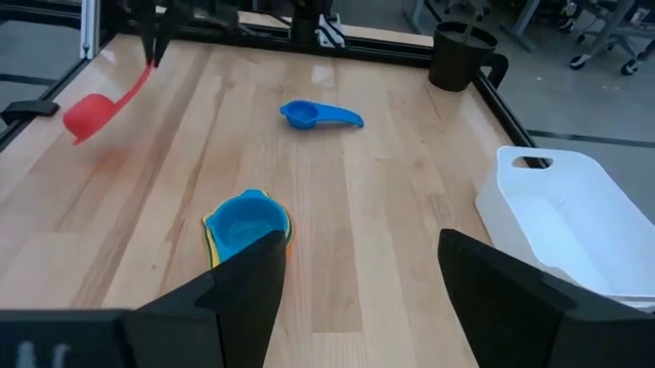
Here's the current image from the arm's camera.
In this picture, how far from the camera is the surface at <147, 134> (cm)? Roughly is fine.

44 cm

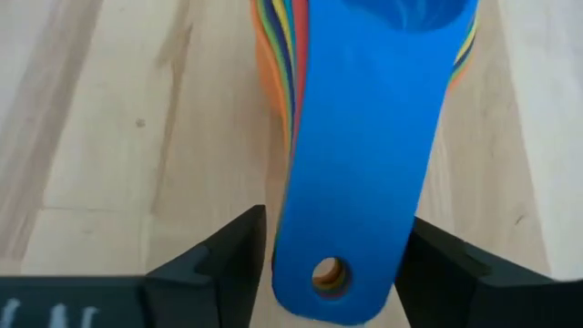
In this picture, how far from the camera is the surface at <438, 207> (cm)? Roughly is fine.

14 cm

